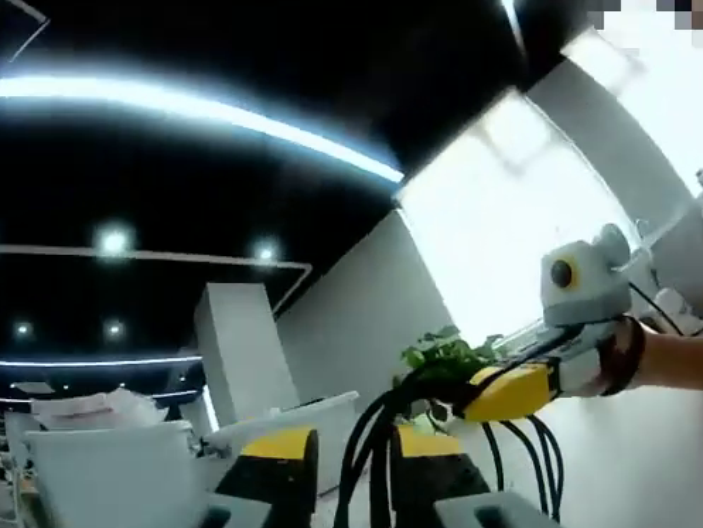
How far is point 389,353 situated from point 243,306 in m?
1.69

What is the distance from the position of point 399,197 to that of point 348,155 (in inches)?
44.36

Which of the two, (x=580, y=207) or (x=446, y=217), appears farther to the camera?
(x=446, y=217)

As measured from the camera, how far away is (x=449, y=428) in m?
0.84

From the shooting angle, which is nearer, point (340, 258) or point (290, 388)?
point (290, 388)

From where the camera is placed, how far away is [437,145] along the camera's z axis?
9.397 feet

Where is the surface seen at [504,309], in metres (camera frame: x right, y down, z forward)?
(1.301, 0.370, 2.282)

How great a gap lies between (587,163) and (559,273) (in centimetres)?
253.0

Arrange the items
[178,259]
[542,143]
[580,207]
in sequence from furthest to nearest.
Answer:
1. [178,259]
2. [542,143]
3. [580,207]

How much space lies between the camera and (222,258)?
2949mm

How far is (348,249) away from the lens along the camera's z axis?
12.092 feet

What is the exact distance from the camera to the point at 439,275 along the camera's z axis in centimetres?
278.3

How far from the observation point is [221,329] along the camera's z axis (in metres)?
2.83

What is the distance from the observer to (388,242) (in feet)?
10.65

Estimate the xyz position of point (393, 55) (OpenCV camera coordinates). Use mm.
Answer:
(334, -1692, 1972)

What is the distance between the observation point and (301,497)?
0.06m

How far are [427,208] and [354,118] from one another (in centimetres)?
117.5

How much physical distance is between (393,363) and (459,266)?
1.22 m

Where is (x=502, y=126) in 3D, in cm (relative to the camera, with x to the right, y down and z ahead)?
(142.8, -133.1, 236.5)

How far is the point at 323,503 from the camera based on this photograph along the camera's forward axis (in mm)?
517

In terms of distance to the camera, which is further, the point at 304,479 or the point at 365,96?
the point at 365,96

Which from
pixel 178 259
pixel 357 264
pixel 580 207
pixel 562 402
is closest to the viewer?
pixel 562 402

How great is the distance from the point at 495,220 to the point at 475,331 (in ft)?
3.32
